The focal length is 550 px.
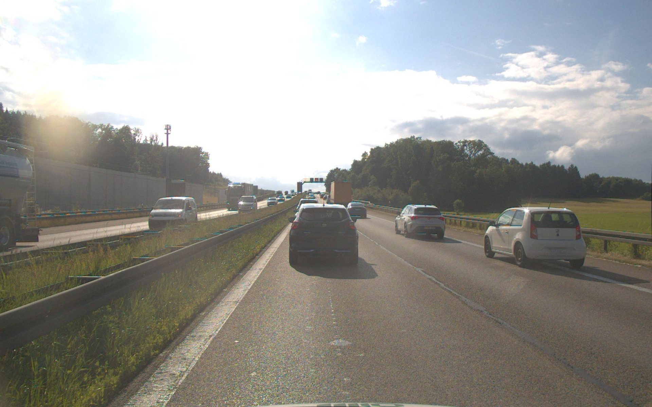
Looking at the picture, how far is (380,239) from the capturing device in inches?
887

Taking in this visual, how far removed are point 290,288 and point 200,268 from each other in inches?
64.1

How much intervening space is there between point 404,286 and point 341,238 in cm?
327

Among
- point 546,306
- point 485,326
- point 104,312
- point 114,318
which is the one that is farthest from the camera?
point 546,306

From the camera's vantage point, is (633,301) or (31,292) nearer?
(31,292)

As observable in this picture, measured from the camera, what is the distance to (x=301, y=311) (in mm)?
7701

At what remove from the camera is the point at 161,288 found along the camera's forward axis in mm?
7167

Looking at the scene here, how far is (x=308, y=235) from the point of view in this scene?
13.3 metres

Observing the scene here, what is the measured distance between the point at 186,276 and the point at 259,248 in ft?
28.1

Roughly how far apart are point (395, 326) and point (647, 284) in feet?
22.5

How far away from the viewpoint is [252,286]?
1006 cm

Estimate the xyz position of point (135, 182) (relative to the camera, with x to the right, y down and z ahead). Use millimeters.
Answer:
(-27468, -2411, 76799)

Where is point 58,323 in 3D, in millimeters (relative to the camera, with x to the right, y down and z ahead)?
(-2326, 1004, 4680)

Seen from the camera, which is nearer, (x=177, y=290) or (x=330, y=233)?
(x=177, y=290)

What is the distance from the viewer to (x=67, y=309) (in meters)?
4.86

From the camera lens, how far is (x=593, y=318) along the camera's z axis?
751cm

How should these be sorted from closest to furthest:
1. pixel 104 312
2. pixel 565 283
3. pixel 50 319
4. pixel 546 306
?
pixel 50 319
pixel 104 312
pixel 546 306
pixel 565 283

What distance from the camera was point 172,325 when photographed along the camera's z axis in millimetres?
6232

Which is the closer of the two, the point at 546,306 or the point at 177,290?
the point at 177,290

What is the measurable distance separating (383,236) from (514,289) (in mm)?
14858

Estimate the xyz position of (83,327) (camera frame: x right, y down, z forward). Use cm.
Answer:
(-229, 112, 507)

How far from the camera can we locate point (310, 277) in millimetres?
11220

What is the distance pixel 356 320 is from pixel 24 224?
17.2 m
